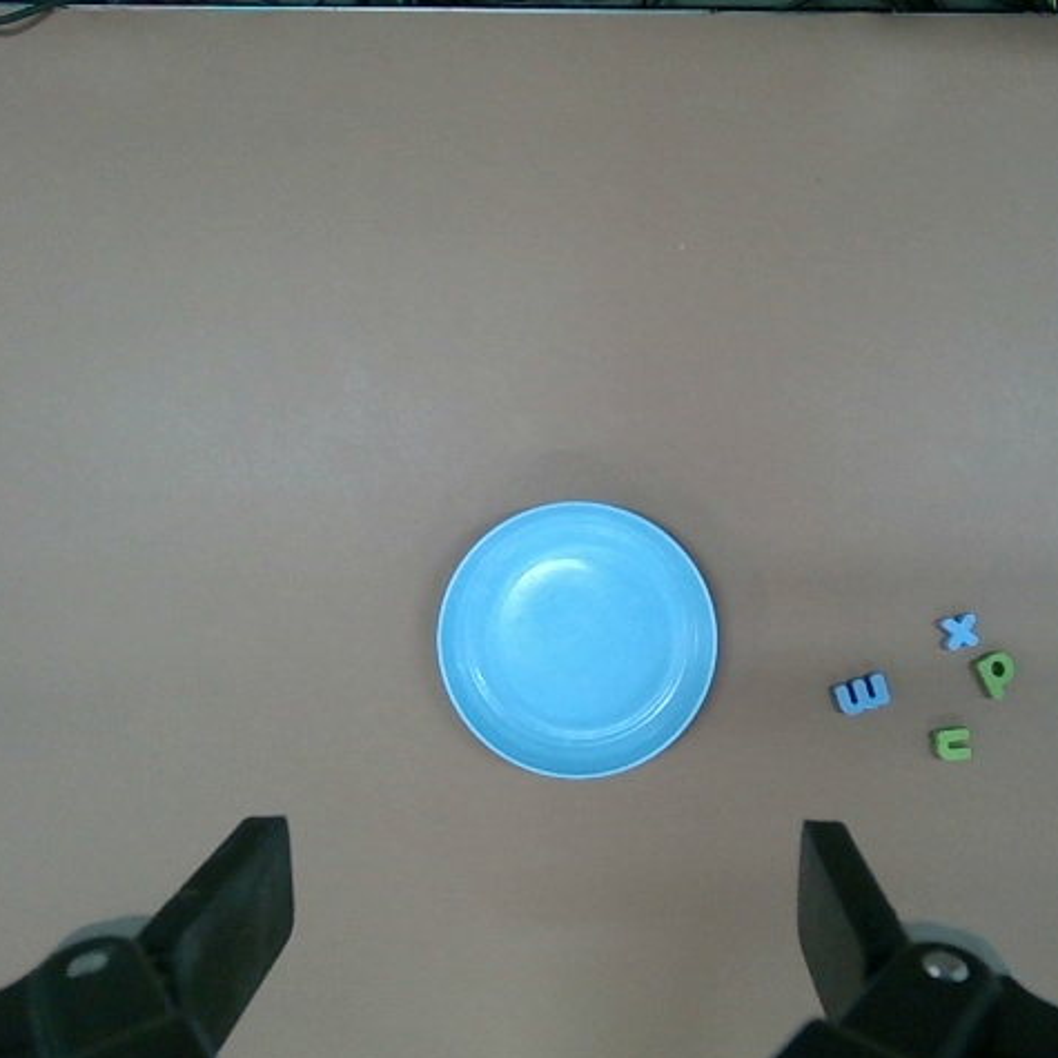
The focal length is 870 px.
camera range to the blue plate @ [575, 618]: 63.6 cm.
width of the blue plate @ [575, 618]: 19.8 cm.
